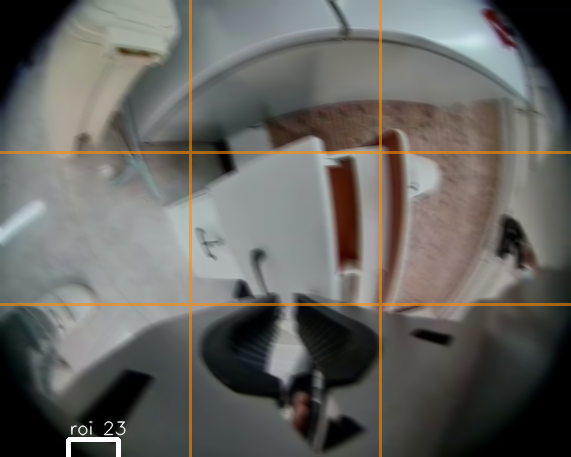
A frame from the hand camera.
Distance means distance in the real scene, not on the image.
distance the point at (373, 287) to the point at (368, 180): 34.1 cm
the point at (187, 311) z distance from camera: 44.1 cm
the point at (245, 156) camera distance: 76.7 cm
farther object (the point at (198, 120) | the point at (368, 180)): the point at (198, 120)
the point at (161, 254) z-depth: 38.5 cm
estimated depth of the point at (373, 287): 37.8 cm
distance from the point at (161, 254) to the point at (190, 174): 39.3 cm
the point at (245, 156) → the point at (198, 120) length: 40.4 cm
